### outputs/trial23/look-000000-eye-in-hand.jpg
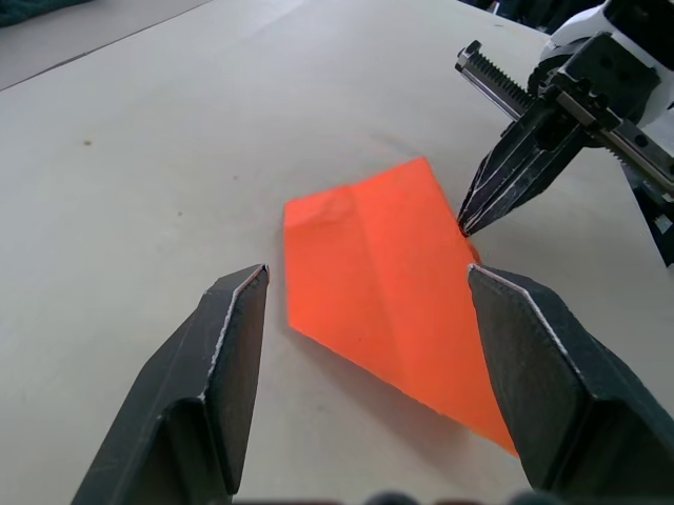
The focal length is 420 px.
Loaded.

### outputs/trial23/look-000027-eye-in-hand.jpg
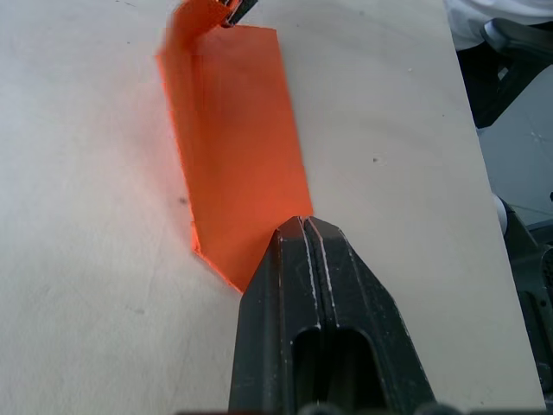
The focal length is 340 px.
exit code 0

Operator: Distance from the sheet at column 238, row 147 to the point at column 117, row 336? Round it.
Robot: 0.06 m
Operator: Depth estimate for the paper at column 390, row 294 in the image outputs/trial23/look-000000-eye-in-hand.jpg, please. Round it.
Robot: 0.15 m
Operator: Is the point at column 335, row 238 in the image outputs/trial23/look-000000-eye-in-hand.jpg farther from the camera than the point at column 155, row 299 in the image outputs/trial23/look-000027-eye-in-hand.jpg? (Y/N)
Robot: Y
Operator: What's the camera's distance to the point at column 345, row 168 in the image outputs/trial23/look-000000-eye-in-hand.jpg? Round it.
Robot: 0.24 m
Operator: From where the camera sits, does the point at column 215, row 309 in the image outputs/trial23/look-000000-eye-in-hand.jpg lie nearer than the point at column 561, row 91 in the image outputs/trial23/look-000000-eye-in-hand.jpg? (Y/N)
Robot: Y
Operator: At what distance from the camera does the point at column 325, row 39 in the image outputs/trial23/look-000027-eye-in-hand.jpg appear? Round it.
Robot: 0.17 m
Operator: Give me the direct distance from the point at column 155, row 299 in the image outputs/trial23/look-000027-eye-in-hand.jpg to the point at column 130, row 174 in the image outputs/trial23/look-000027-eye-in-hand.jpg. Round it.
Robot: 0.04 m
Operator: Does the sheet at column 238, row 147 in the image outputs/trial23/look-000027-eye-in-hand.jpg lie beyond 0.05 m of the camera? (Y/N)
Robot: Y
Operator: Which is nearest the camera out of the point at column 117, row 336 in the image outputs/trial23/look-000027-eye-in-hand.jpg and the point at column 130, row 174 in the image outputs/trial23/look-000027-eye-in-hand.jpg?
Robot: the point at column 117, row 336 in the image outputs/trial23/look-000027-eye-in-hand.jpg
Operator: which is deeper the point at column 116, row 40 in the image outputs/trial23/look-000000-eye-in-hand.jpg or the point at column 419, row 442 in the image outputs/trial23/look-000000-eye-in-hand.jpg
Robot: the point at column 116, row 40 in the image outputs/trial23/look-000000-eye-in-hand.jpg
